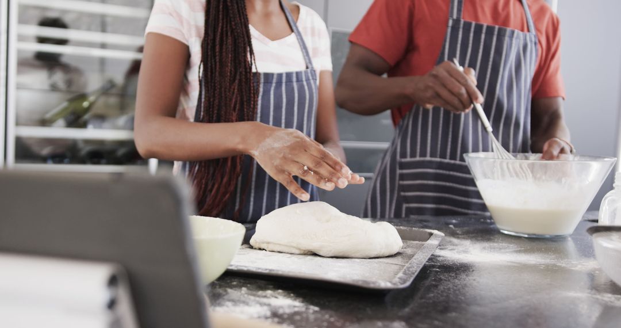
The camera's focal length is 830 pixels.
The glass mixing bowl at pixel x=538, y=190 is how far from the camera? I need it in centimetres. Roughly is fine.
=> 144cm
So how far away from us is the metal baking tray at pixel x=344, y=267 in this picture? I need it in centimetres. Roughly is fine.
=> 115cm
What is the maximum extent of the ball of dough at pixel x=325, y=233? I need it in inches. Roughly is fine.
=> 8in
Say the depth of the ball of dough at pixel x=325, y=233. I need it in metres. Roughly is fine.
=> 1.21m
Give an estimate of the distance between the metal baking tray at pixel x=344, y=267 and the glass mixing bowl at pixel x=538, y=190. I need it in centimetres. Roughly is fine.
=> 47cm
